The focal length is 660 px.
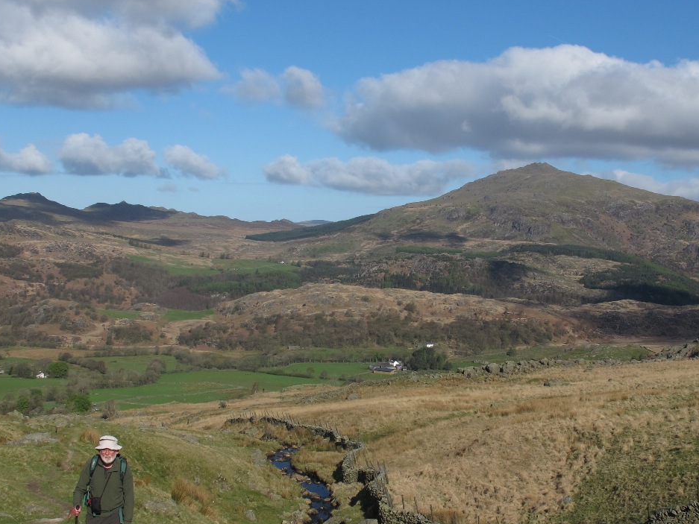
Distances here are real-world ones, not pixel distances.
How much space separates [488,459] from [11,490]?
24285 mm

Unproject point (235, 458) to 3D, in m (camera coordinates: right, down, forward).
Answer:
(-7.23, 12.67, 42.37)

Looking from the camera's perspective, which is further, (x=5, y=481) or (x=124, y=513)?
(x=5, y=481)

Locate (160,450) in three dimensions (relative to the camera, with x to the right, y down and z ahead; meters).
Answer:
(-10.06, 10.20, 35.83)

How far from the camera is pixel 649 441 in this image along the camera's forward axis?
108 ft

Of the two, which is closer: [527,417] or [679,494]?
[679,494]

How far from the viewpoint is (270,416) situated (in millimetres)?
70167

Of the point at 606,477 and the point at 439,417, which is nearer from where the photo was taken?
the point at 606,477

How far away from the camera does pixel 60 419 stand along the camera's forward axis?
39.3 m

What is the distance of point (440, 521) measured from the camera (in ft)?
96.9

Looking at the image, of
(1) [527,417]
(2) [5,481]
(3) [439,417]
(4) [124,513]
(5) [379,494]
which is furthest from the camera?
(3) [439,417]

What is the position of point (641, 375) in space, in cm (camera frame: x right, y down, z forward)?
(2871, 1121, 6176)

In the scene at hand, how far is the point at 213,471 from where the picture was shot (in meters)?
36.8

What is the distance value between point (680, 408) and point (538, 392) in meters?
19.8

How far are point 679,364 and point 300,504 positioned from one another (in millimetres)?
51817

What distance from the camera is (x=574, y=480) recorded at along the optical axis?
101 ft

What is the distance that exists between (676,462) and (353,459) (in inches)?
842

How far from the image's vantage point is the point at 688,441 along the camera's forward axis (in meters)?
31.4

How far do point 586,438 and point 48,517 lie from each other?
27805mm

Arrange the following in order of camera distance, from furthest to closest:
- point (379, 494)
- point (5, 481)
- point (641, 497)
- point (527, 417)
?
point (527, 417), point (379, 494), point (641, 497), point (5, 481)

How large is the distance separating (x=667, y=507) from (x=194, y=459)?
2450cm

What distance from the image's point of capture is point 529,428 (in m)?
39.9

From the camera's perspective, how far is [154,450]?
35.4 metres
